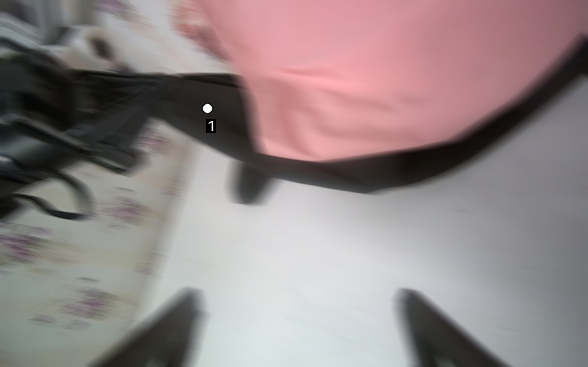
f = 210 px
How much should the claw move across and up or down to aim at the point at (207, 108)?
Just 8.3 centimetres left and 5.8 centimetres up.
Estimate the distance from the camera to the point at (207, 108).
Maybe 19.5 centimetres.
